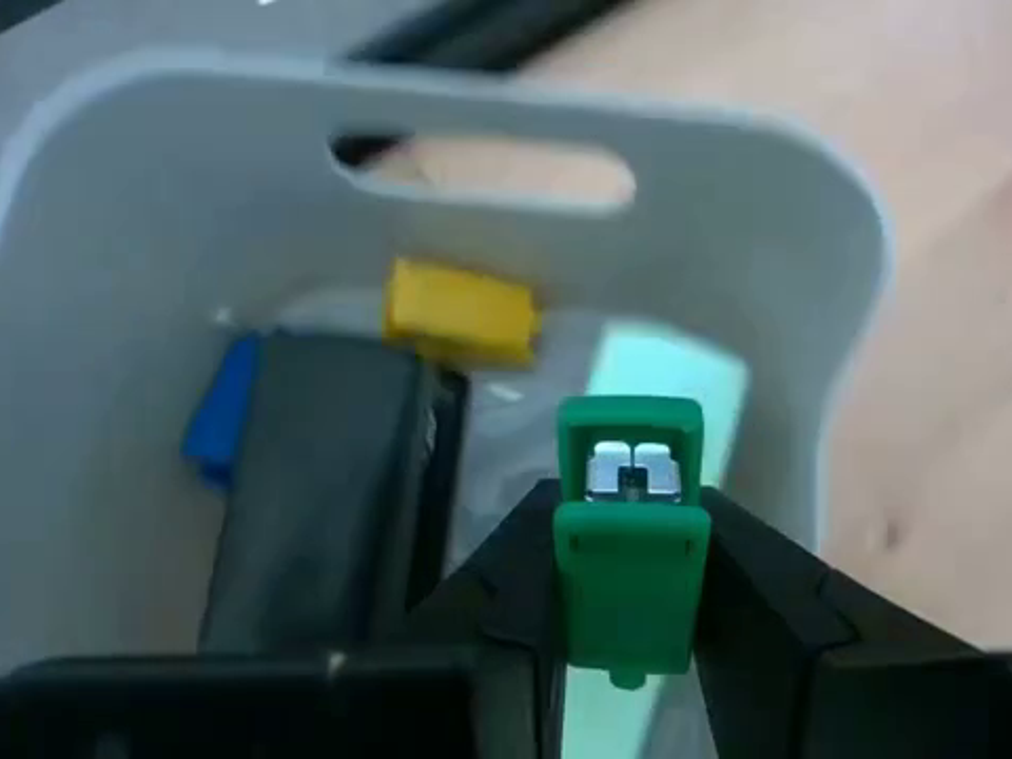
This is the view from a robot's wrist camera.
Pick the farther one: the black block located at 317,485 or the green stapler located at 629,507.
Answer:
The black block, I'd say.
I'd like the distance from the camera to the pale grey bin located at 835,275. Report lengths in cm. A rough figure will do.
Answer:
It's about 12 cm away.
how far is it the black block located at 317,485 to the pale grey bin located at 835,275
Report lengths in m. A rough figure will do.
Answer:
Close to 0.10 m.
